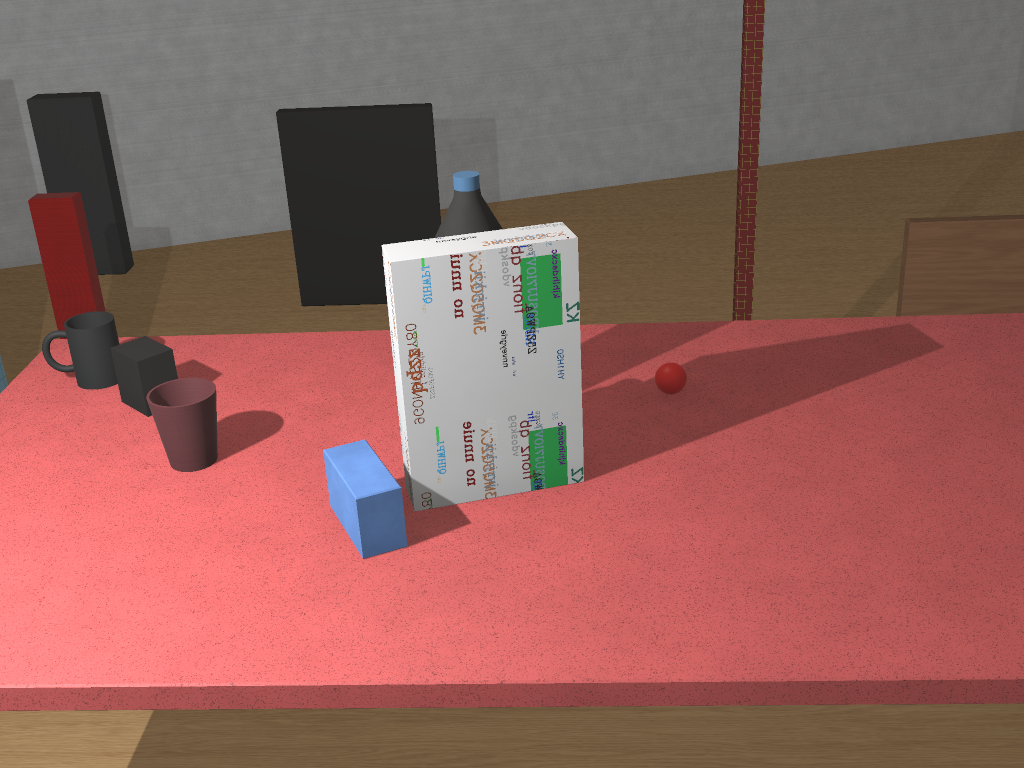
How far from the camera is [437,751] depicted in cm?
208.3

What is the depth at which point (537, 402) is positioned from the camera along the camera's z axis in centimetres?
128.7

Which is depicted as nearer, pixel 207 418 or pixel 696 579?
pixel 696 579

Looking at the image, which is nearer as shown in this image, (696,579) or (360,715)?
(696,579)

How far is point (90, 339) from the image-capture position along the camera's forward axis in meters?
1.60

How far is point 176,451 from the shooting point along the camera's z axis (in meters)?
1.39

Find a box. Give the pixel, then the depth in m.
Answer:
[487,362], 1.252 m

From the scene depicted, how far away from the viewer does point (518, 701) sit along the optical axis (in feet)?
3.45

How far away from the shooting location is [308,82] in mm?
4581

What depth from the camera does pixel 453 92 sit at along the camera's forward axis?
4760 millimetres

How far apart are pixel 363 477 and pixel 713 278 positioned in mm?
3003

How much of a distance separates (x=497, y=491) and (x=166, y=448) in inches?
15.74

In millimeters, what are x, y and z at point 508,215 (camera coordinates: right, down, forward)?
(-14, -680, 4822)

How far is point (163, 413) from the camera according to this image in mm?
1366

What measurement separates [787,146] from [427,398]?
4379 mm

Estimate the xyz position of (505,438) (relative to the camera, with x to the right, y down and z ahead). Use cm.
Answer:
(-0.7, 5.9, 129.5)

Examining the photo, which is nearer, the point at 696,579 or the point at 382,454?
the point at 696,579

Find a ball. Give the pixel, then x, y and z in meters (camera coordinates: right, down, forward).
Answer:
[670, 378], at (0.200, -0.007, 1.508)

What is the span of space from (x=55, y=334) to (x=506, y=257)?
0.74m
